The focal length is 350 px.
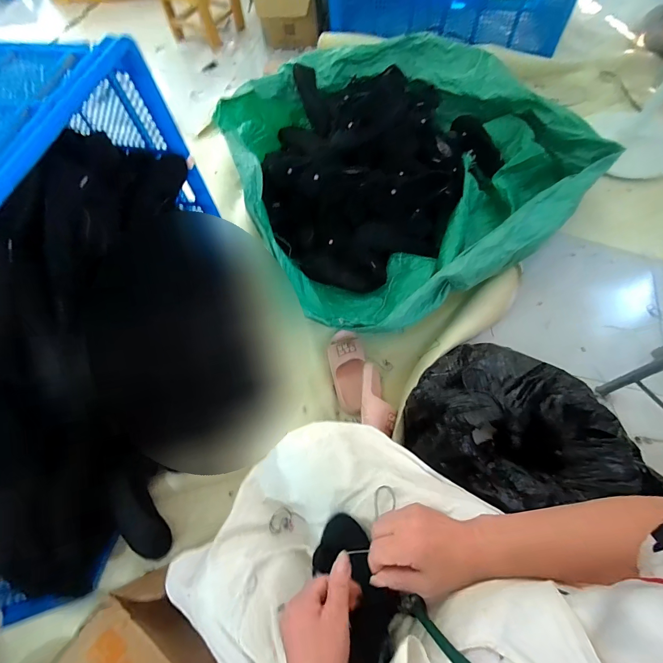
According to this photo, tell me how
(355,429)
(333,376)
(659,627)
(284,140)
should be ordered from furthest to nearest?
(284,140)
(333,376)
(355,429)
(659,627)

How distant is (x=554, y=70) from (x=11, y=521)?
7.594 feet

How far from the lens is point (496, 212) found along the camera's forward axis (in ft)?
4.210

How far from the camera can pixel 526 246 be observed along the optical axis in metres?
1.079

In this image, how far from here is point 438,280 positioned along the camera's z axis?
0.900 metres

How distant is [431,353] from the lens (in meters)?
0.957

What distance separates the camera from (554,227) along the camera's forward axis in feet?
3.668

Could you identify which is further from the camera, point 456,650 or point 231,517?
point 231,517

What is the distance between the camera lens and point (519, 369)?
0.842 m

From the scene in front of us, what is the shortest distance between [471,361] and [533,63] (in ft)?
4.885

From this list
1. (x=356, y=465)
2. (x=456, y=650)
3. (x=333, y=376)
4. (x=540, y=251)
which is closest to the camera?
(x=456, y=650)

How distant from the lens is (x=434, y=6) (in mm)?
1446

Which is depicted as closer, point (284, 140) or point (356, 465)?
point (356, 465)

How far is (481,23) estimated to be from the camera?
1537mm

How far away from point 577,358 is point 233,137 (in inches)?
47.75

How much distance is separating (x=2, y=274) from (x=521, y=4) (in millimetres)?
2080

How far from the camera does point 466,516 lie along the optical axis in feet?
1.551

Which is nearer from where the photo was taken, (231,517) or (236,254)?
(231,517)

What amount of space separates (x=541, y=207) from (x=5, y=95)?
138.7 centimetres

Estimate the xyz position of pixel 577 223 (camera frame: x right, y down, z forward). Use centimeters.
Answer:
(101.8, -44.7, 143.7)

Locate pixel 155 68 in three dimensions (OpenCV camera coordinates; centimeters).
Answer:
(-97.4, -145.4, 192.0)

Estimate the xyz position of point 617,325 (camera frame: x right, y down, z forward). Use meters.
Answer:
(0.851, -0.017, 1.033)

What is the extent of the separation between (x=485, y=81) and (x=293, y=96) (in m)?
0.716
